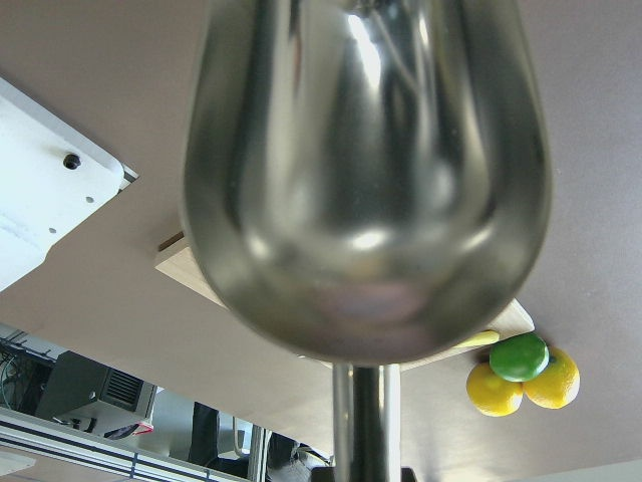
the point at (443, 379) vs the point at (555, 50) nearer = the point at (555, 50)
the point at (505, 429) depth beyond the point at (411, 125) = 65 cm
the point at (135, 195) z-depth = 38 cm
